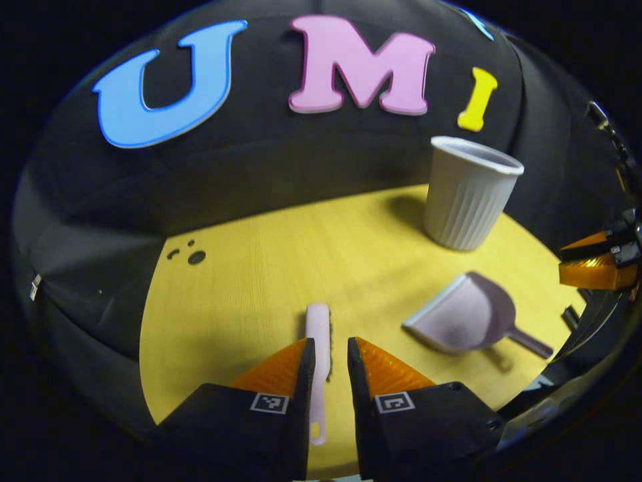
- How far back from the lens is the yellow tabletop at (245, 295)?
A. 861 mm
B. 1790 mm
C. 414 mm
D. 3722 mm
- C
- Estimate, in the real 3D scene, the distance from the spot at pixel (178, 153) to the yellow tabletop at (245, 295).
A. 613 mm
B. 215 mm
C. 363 mm
D. 127 mm
- C
- How far away does the spot at pixel (419, 348) sit from the point where this was shot?
A. 1061 mm
B. 296 mm
C. 157 mm
D. 561 mm
- B
- Is the spot at pixel (316, 225) more in the foreground than the spot at pixel (178, 153)?
A. Yes
B. No
- B
- Please report the distance between the lens and the spot at pixel (346, 93).
A. 342 mm
B. 497 mm
- A
- From where this photo was taken, how far away is the spot at pixel (439, 314)?
A. 337 mm
B. 530 mm
- A
